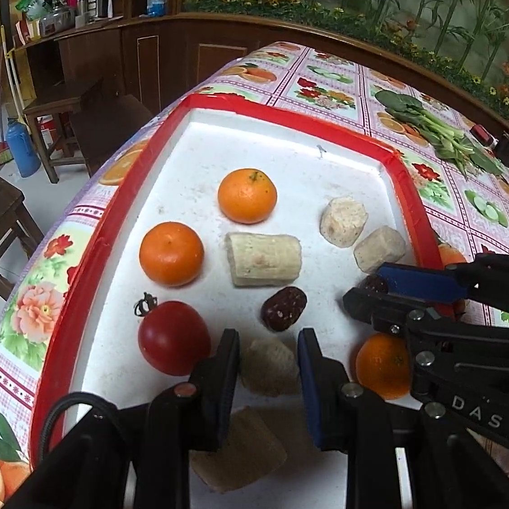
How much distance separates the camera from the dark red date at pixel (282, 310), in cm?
13.4
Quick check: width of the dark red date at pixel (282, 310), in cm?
1.8
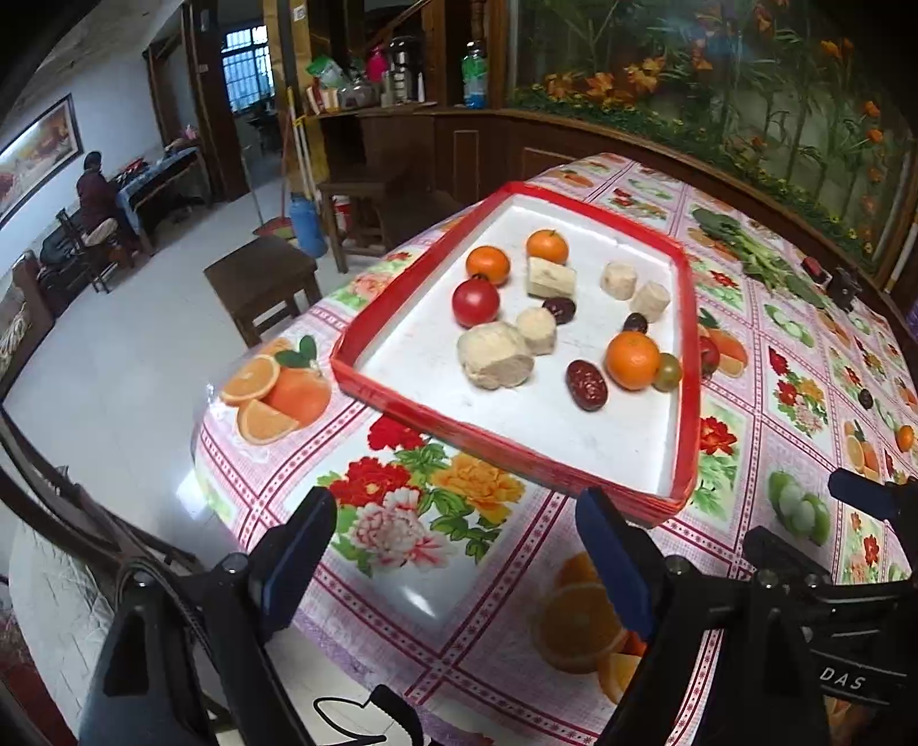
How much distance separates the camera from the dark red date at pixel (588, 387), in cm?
18.9
